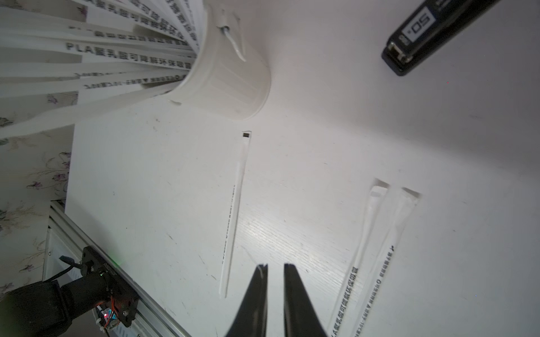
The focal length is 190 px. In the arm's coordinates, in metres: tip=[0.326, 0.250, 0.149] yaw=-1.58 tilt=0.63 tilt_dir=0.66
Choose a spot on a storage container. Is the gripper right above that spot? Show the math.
Storage container: at (230, 78)
Spot straight below the gripper: (322, 215)
Gap right in the picture ≈ -0.074 m
Gap up in the picture ≈ 0.131 m
Picture right, in the arm's axes = (cos(yaw), sin(yaw)) = (cos(-1.58), sin(-1.58)) = (-0.009, -1.000)
Picture up, in the arm's axes = (-sin(yaw), cos(yaw)) = (1.000, -0.009)
Move = gap right · picture right + gap up · picture up = -0.074 · (-0.009, -1.000) + 0.131 · (1.000, -0.009) = (0.132, 0.073) m
Goal = tip + move = (0.326, 0.250) + (0.132, 0.073) = (0.458, 0.323) m
Length of the move = √(0.132² + 0.073²) = 0.151 m
Lined up (within 0.02 m)? 0.151 ≥ 0.02, so no
